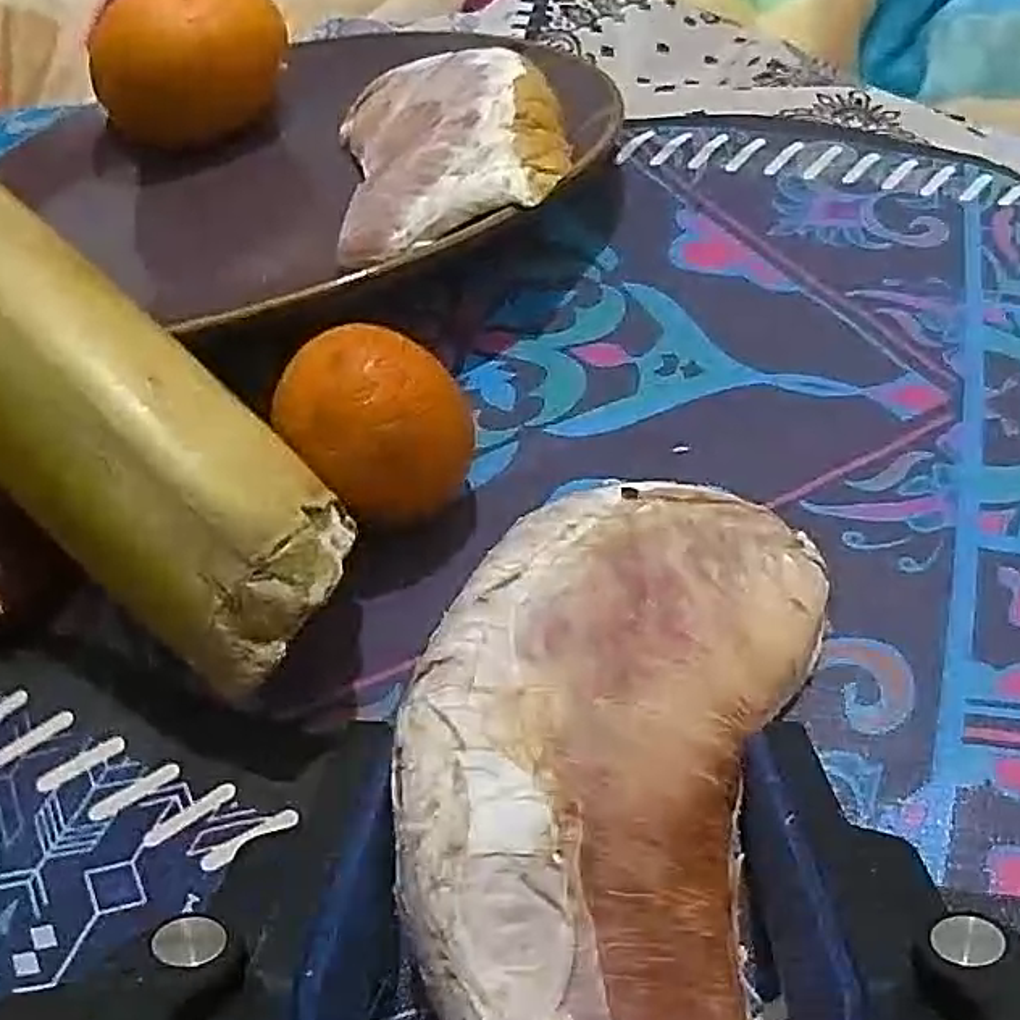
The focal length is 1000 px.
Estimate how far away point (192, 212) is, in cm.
25.0
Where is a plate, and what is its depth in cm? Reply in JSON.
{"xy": [223, 241], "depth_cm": 23.4}
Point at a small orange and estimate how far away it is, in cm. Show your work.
Position in the image: (367, 409)
Endpoints: (306, 342), (452, 499)
Span in the image = √((452 − 306)² + (499 − 342)²) = 214 px
Physical span ≈ 3.4 cm
Depth = focal length × physical span ÷ span in the image = 1000 × 3.4 ÷ 214 = 15.9 cm
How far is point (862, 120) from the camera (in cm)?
25.1
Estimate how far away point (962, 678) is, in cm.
13.2
